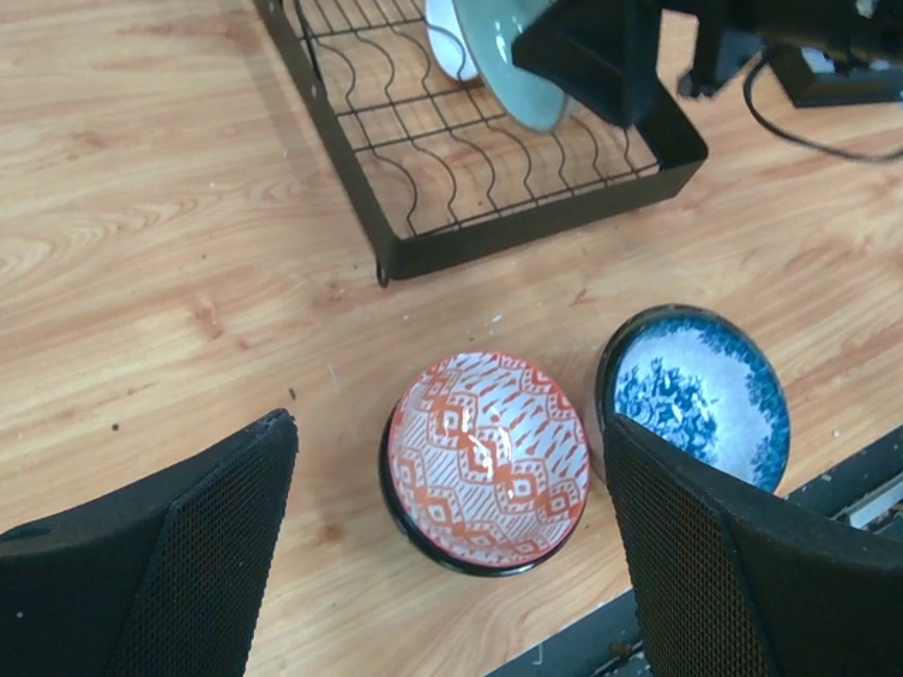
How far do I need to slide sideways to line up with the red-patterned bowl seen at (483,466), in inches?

Right 0.7 inches

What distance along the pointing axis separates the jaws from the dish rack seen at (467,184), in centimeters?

35.6 centimeters

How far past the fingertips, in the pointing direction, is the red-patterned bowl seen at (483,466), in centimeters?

10.2 centimeters

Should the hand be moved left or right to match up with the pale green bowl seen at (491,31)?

Right

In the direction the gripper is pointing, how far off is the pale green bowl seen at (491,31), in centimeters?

22.9 centimeters

